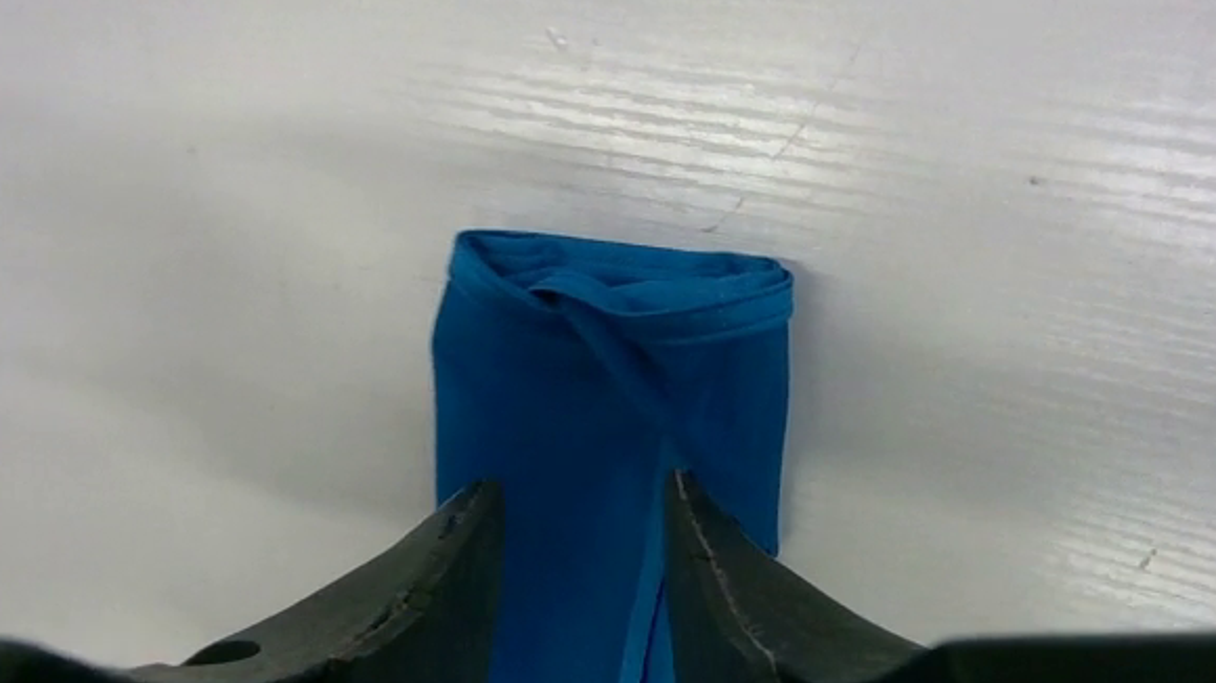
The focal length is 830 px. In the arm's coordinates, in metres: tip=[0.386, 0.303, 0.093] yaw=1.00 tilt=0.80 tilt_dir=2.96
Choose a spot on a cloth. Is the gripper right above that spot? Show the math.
Cloth: at (606, 371)
Spot straight below the gripper: (655, 446)
Gap right in the picture ≈ -0.011 m
Gap up in the picture ≈ 0.017 m
Picture right, in the arm's axes = (cos(yaw), sin(yaw)) = (cos(1.00), sin(1.00)) = (0.540, 0.841)
Picture up, in the arm's axes = (-sin(yaw), cos(yaw)) = (-0.841, 0.540)
Move = gap right × picture right + gap up × picture up = -0.011 × (0.540, 0.841) + 0.017 × (-0.841, 0.540) = (-0.020, 0.000) m
New position = tip + move = (0.386, 0.303) + (-0.020, 0.000) = (0.366, 0.303) m
Length of the move = √((-0.020)² + 0.000²) = 0.02000 m
Lined up (within 0.02 m)? 0.02000 ≥ 0.02, so no
